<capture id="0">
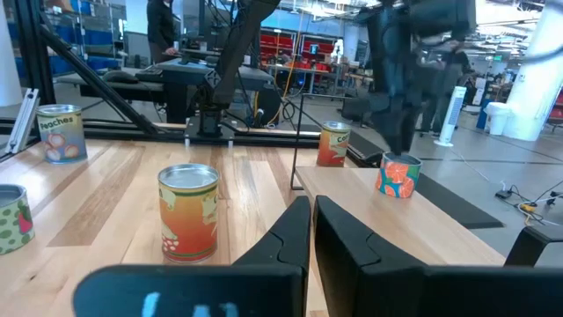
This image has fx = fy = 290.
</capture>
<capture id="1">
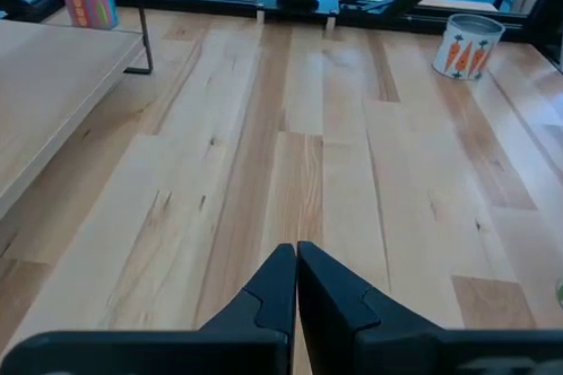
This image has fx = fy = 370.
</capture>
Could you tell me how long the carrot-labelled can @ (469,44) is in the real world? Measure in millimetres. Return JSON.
{"value_mm": 79}
